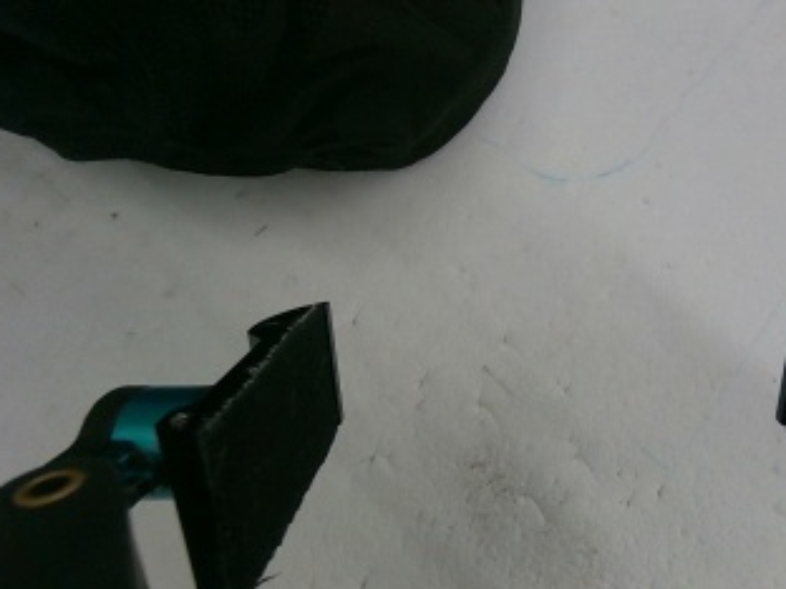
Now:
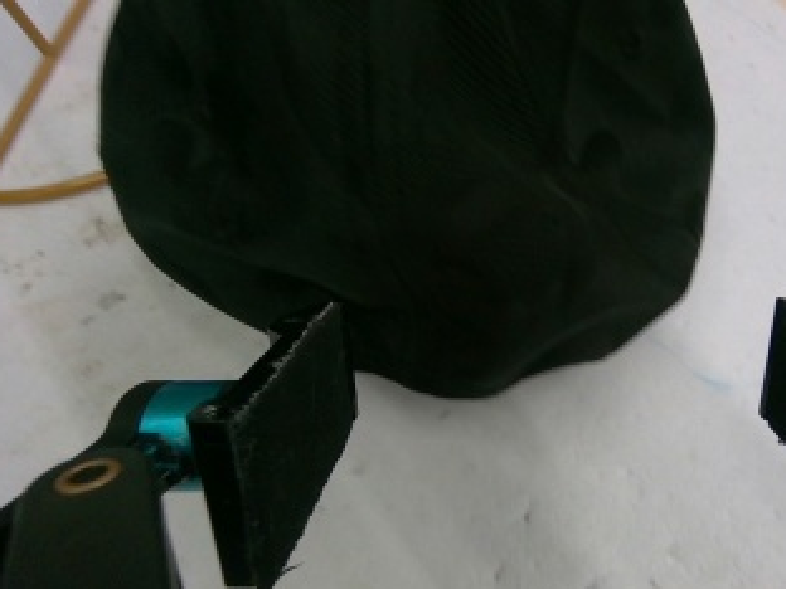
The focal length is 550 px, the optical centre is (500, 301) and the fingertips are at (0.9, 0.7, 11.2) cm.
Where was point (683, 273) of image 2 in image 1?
[503, 63]
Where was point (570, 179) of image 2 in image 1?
out of view
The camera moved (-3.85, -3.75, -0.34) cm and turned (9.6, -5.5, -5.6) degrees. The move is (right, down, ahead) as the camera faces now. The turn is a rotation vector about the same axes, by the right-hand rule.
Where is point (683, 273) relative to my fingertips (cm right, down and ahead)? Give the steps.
Same point in image 1: (503, 63)
Lens distortion: small
Corrected for the turn = (503, 63) rotated by (-9.6, 5.5, 5.6) degrees = (572, 168)
Shift in x = 572 - 683 = -111 px
Pixels from centre = 572 - 500 = 72 px
Depth = (focal length × move right - pixels from centre × move ahead) / shift = (550 × (-3.85) - 72 × (-0.34)) / (-111) = (-2117.5 - (-24.48)) / (-111) = -2093.02 / (-111) = 18.9 cm
Right of the camera = (x - centre x) × depth / focal length = (683 - 500) × 18.9 / 550 = 6.3 cm
Down from the camera = (y - centre y) × depth / focal length = (273 - 301) × 18.9 / 550 = -1.0 cm
From the fingertips = (right, down, depth) - fingertips = (6.3, -1.0, 18.9) - (0.9, 0.7, 11.2) = (5.4, -1.7, 7.7) cm
If I closed now, would that point be between the fingertips? no
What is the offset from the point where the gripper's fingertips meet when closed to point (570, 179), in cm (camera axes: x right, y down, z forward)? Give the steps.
Same point in image 1: out of view, so can't triangulate
Depth ≈ 15.5 cm
Right of the camera = (x - centre x) × depth / focal length = (570 - 500) × 15.5 / 550 = 2.0 cm
Down from the camera = (y - centre y) × depth / focal length = (179 - 301) × 15.5 / 550 = -3.4 cm
From the fingertips = (right, down, depth) - fingertips = (2.0, -3.4, 15.5) - (0.9, 0.7, 11.2) = (1.1, -4.1, 4.3) cm
If I closed now, would that point be between the fingertips? no
